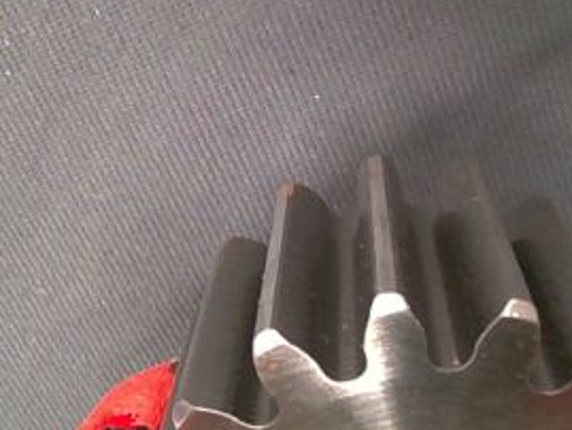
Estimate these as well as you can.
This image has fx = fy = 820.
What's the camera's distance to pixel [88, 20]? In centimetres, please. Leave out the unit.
11.9

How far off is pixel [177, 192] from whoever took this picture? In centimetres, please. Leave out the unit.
13.1

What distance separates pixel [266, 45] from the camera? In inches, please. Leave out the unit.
4.7

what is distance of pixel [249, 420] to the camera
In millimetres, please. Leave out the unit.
71

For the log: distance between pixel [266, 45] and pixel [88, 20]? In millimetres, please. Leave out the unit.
26

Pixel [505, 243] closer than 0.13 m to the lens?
yes

